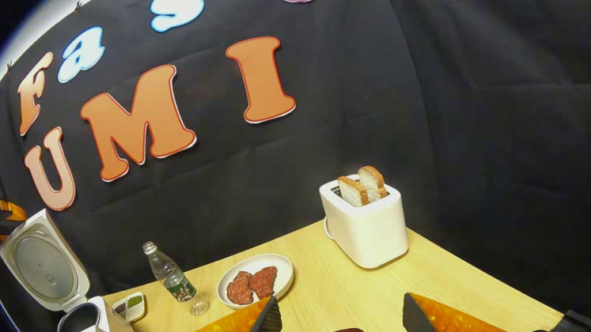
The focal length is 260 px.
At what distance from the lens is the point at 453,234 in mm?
818

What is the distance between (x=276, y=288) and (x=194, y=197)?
15.60 inches

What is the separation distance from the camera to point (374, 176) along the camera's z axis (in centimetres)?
46.4

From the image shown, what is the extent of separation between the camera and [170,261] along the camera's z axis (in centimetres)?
45.2

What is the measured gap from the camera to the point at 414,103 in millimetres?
836

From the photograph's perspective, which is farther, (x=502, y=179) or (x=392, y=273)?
(x=502, y=179)

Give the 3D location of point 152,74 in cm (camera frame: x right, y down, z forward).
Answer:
(-43.1, -30.9, 61.1)

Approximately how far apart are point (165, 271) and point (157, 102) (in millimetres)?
507

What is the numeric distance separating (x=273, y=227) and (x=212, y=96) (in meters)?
0.50

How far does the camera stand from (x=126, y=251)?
0.68 metres

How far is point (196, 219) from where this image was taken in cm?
72.9

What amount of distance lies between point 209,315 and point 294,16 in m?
0.97

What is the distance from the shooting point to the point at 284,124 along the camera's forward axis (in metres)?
0.75

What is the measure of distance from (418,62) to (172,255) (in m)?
1.13

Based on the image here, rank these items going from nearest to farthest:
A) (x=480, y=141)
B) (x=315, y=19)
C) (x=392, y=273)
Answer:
(x=392, y=273), (x=480, y=141), (x=315, y=19)

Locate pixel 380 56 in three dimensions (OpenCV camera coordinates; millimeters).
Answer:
(279, -443, 773)

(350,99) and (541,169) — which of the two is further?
(350,99)

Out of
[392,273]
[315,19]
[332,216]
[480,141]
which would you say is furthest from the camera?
[315,19]

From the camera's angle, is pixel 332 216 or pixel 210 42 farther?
pixel 210 42

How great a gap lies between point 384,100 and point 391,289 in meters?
0.68

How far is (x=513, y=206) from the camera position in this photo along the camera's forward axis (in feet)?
1.81

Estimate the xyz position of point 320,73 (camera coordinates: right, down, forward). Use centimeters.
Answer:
(6.9, -32.9, 74.4)

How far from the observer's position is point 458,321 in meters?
0.08
